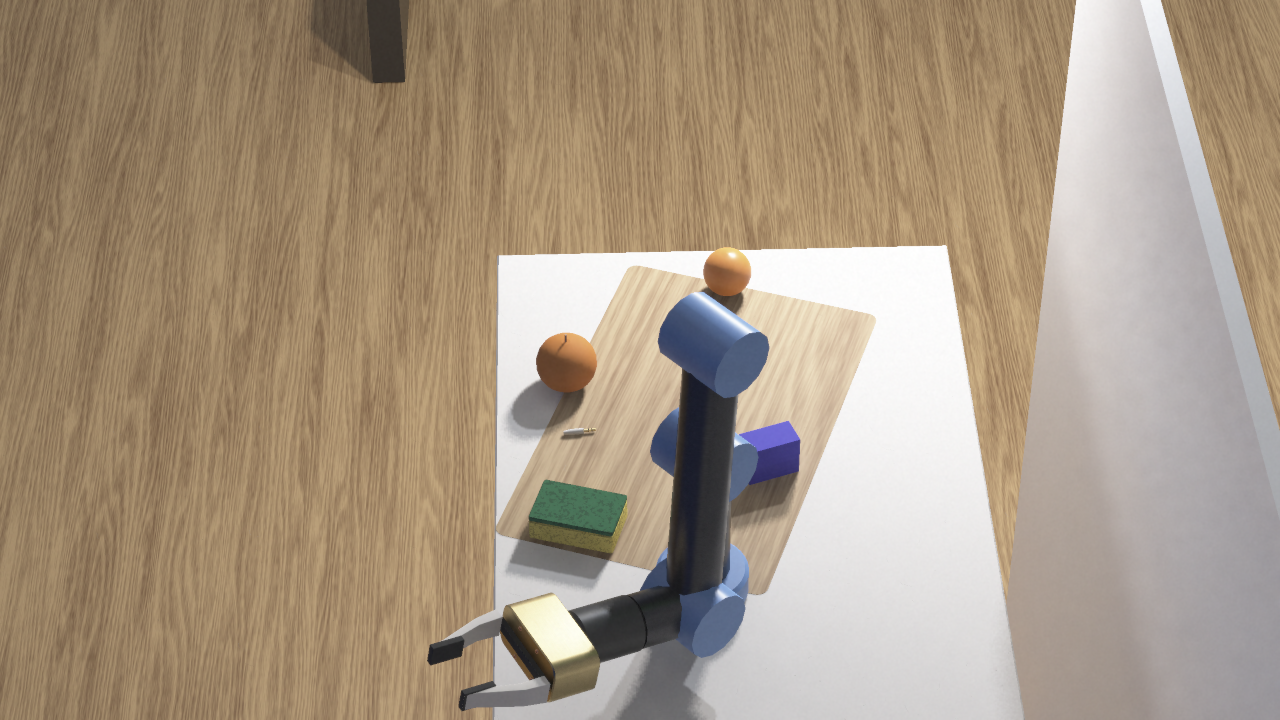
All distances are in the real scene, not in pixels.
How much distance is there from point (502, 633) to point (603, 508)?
275 mm

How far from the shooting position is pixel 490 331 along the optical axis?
4.709 m

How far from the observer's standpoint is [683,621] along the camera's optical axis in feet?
9.622

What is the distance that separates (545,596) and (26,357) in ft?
6.494

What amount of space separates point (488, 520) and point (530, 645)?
153.0 cm

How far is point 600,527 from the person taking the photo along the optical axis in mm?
3115

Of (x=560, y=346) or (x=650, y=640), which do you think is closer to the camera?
(x=650, y=640)

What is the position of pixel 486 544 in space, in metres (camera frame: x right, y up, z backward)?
(-0.228, -0.274, -4.356)

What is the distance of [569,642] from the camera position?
286.6cm

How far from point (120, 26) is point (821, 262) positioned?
2.232m

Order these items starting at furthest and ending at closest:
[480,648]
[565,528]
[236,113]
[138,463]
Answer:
[236,113]
[138,463]
[480,648]
[565,528]

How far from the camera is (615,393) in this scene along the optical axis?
10.886 ft

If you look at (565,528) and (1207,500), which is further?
(565,528)

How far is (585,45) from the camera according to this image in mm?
5281

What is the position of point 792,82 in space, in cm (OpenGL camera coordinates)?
(27.0, 49.1, -519.7)

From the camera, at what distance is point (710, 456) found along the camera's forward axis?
2882 millimetres

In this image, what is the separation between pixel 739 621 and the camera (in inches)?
117.12
